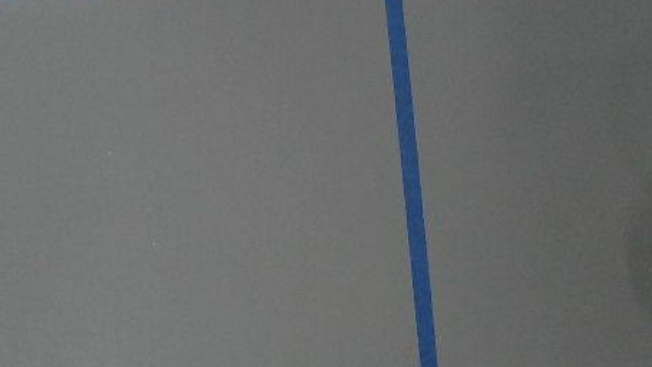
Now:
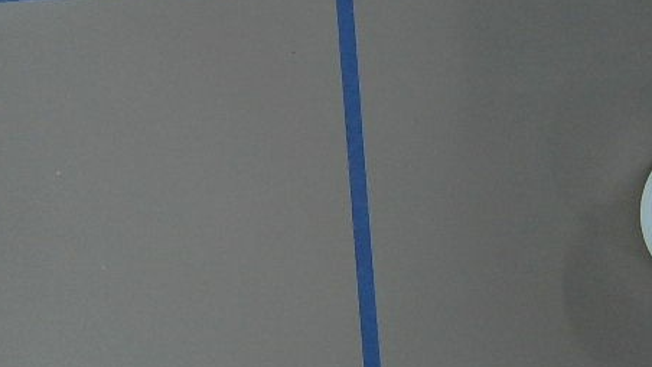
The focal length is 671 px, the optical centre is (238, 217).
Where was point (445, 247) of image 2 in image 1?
[500, 219]
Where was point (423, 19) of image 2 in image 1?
out of view
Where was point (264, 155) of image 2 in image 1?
[313, 130]
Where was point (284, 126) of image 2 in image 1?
[333, 101]
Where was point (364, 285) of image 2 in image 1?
[418, 259]
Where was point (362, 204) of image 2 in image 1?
[414, 177]
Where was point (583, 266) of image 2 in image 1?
[647, 235]
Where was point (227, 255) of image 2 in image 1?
[278, 231]
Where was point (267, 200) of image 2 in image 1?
[317, 175]
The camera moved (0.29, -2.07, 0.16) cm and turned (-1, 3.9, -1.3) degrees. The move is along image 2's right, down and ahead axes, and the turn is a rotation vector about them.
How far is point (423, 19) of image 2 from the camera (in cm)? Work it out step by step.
Same point in image 1: out of view, so can't triangulate
Estimated depth ≈ 39.0 cm
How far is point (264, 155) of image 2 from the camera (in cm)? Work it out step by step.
Same point in image 1: (313, 130)
Lens distortion: small
With the camera's turn undone = (313, 130) rotated by (1, -3.9, 1.3) degrees = (269, 120)
Disparity in y = 120 − 155 = -35 px
Pixels from centre = 120 − 217 = -97 px
Depth = (focal length × move down − pixels from centre × move ahead) ÷ disparity = (671 × (-2.07) − (-97) × 0.16) ÷ (-35) = (-1388.97 − (-15.52)) ÷ (-35) = -1373.45 ÷ (-35) = 39.2 cm
